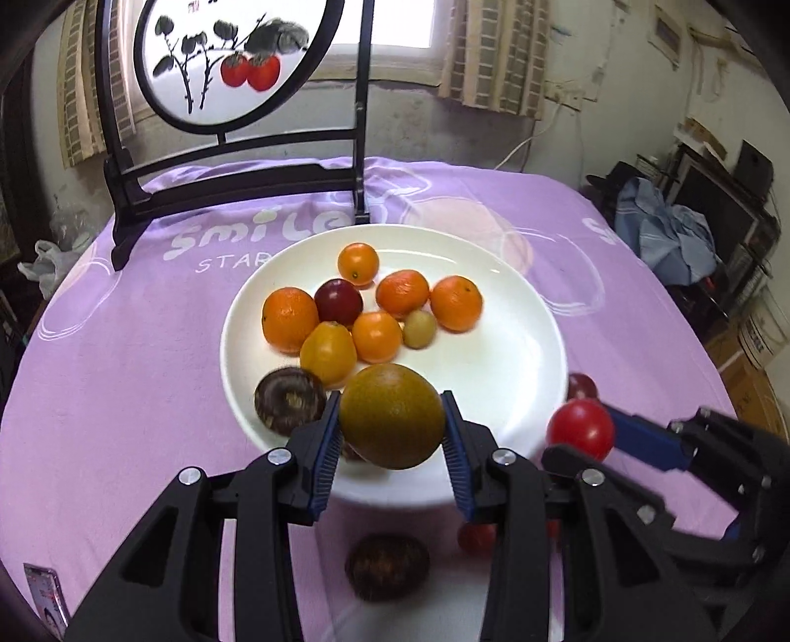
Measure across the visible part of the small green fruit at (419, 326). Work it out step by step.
Physical size ≈ 2.9 cm
Edges: (419, 309), (419, 349)
Size in the image = 349 - 309 = 40 px
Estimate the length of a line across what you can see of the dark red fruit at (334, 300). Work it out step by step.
Physical size ≈ 3.7 cm
Edges: (314, 296), (363, 307)
Size in the image = sqrt((363 - 314)^2 + (307 - 296)^2) = 50 px
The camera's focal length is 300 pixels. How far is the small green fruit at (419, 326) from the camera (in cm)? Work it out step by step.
Depth = focal length * physical size / size in the image = 300 * 2.9 / 40 = 21.8 cm
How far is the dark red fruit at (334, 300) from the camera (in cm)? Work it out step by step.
Depth = focal length * physical size / size in the image = 300 * 3.7 / 50 = 22.2 cm
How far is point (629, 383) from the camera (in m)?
0.222
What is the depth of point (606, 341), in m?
0.252
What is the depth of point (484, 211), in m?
0.368
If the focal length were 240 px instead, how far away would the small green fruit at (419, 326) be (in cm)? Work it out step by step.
Depth = focal length * physical size / size in the image = 240 * 2.9 / 40 = 17.4 cm
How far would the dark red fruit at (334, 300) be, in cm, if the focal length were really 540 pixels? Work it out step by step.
Depth = focal length * physical size / size in the image = 540 * 3.7 / 50 = 40.0 cm
